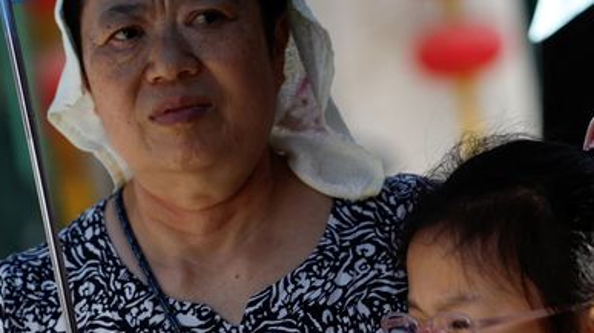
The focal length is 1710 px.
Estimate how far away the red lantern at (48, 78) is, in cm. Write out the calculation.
Endpoints: (58, 47), (42, 108)
Real span ≈ 29.9 cm
Span in the image = √((58 − 42)² + (108 − 47)²) = 63 px
Depth = focal length × real span / span in the image = 1710 × 29.9 / 63 = 811.6 cm
